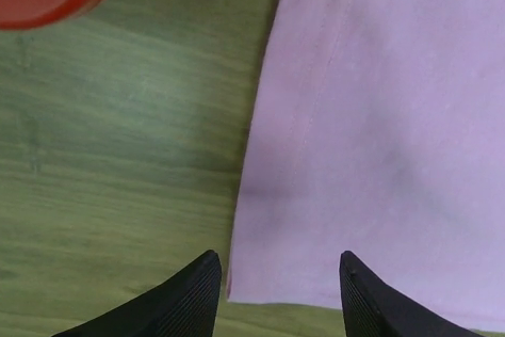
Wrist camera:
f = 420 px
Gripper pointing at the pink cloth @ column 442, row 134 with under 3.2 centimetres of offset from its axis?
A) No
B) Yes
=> A
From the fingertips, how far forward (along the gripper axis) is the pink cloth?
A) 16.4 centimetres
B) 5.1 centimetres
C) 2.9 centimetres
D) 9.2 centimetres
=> B
